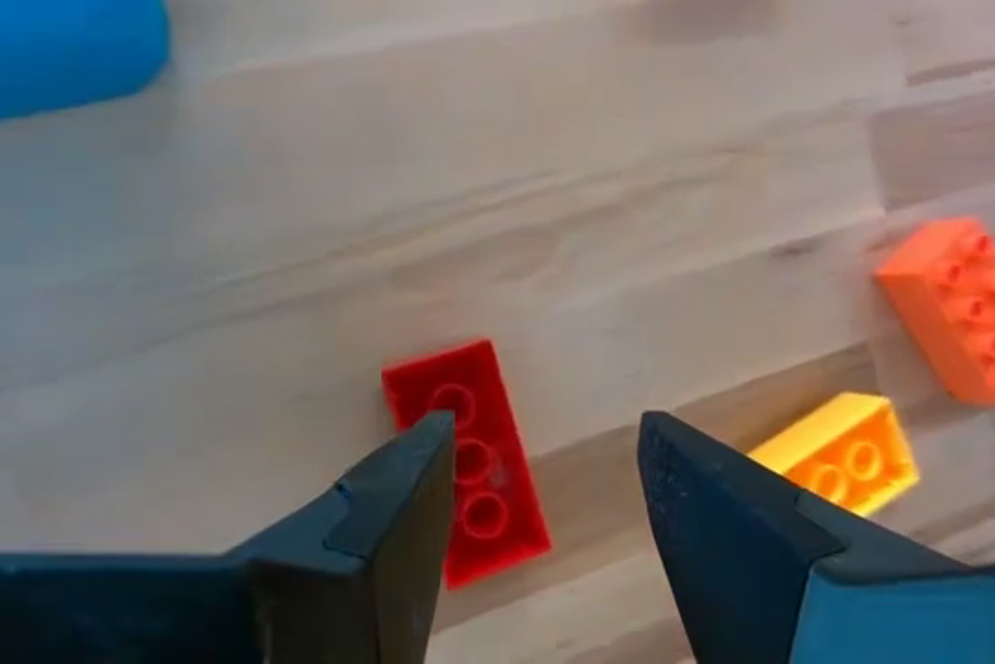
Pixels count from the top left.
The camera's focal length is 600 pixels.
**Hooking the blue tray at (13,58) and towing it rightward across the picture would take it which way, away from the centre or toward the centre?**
toward the centre

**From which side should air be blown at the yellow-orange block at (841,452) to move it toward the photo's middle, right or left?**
right

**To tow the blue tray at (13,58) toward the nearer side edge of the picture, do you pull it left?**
yes

